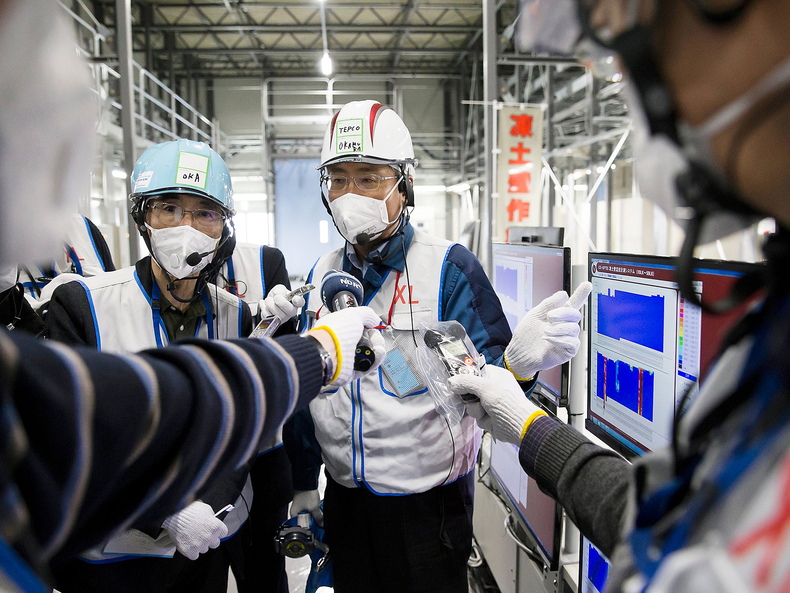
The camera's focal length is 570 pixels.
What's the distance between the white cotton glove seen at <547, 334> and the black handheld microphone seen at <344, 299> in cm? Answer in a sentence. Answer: The real-world distance between the white cotton glove seen at <547, 334> and the black handheld microphone seen at <344, 299> is approximately 40.7 centimeters.
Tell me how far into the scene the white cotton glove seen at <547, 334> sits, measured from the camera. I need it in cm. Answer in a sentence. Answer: The white cotton glove seen at <547, 334> sits 113.1 centimeters from the camera.
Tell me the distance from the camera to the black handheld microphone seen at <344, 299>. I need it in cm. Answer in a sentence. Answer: The camera sees the black handheld microphone seen at <344, 299> at a depth of 115.8 centimeters.
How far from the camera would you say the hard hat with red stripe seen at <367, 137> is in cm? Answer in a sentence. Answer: The hard hat with red stripe seen at <367, 137> sits 131.6 centimeters from the camera.
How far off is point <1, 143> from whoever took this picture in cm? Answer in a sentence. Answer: From the viewpoint of this photo, point <1, 143> is 50.7 centimeters away.
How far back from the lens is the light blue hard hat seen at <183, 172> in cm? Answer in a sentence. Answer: From the look of it, the light blue hard hat seen at <183, 172> is 131.1 centimeters from the camera.
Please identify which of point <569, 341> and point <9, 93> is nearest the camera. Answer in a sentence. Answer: In this photo, of point <569, 341> and point <9, 93>, the one closer to the camera is point <9, 93>.
